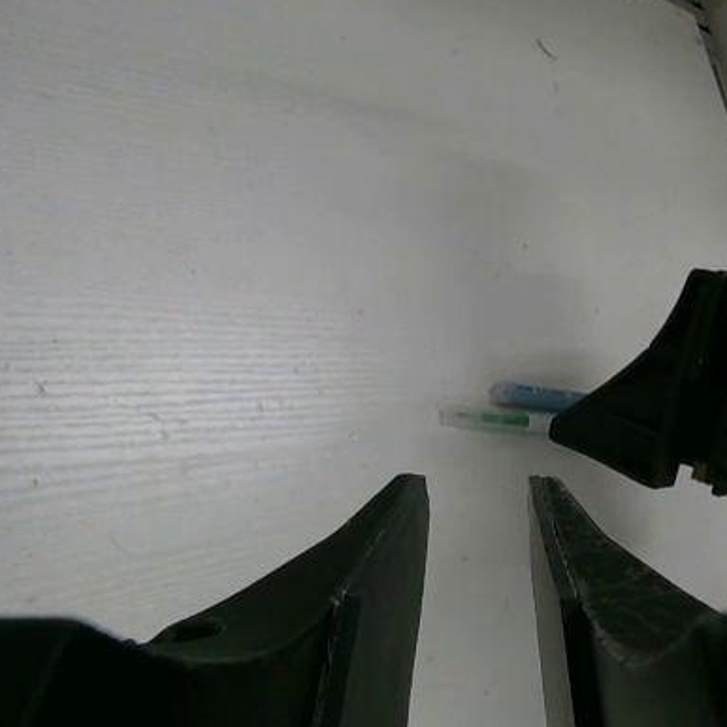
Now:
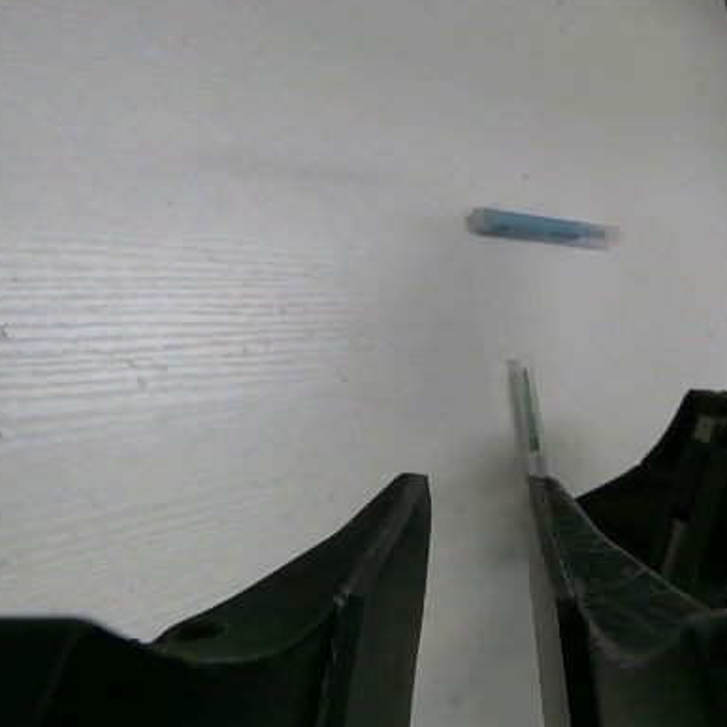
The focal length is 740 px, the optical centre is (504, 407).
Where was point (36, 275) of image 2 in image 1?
[73, 338]
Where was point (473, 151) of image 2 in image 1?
[476, 223]
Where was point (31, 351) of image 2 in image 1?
[65, 405]
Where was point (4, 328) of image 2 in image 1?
[43, 385]
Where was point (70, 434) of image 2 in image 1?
[97, 481]
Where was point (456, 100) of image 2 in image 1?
[460, 177]
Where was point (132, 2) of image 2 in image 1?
[166, 99]
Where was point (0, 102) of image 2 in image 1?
[49, 187]
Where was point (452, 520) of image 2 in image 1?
[456, 568]
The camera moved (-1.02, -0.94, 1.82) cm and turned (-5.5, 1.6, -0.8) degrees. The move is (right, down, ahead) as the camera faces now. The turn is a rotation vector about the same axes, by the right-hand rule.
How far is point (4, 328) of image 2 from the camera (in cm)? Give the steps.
Match in image 1: (43, 385)
Lens distortion: small
With the camera's turn undone = (43, 385) rotated by (5.5, -1.6, 0.8) degrees = (11, 306)
Shift in y = 306 - 328 = -22 px
Pixels from centre = 306 - 407 = -101 px
Depth = (focal length * move down - pixels from centre * move ahead) / shift = (740 * (-0.94) - (-101) * 1.82) / (-22) = (-695.6 - (-183.82)) / (-22) = -511.78 / (-22) = 23.3 cm
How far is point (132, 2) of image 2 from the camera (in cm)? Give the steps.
Match in image 1: (166, 99)
Lens distortion: small
With the camera's turn undone = (166, 99) rotated by (5.5, -1.6, 0.8) degrees = (129, 2)
Shift in x = 129 - 132 = -3 px, too small to triangulate
Depth by eye ≈ 29.0 cm
